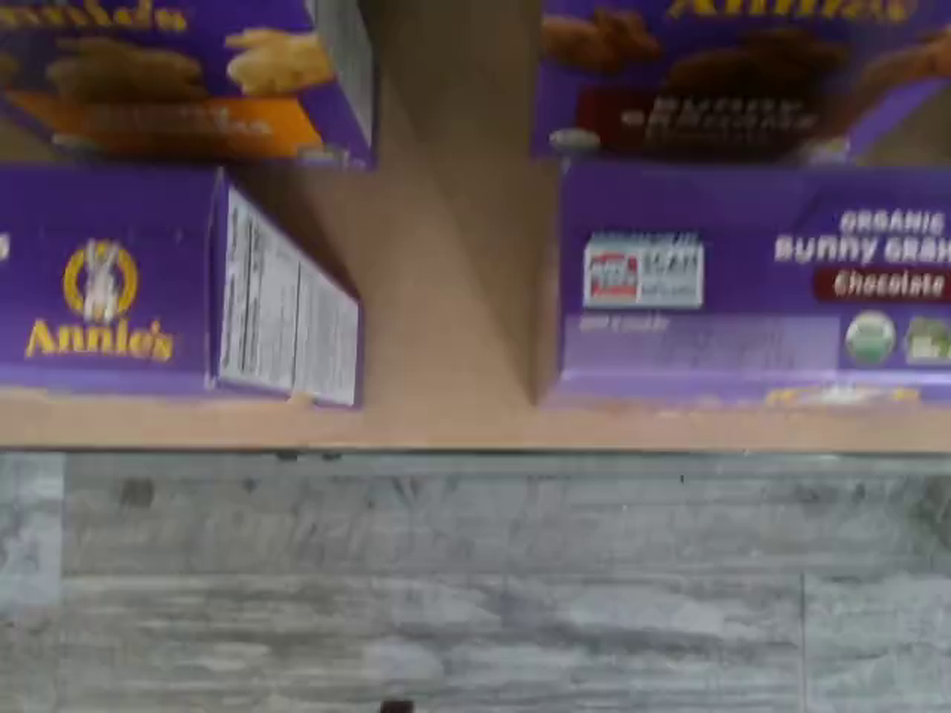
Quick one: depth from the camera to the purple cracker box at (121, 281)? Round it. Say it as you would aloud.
eight inches
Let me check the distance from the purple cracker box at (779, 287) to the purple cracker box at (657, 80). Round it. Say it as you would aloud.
six inches
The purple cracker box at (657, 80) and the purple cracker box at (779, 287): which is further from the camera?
the purple cracker box at (657, 80)
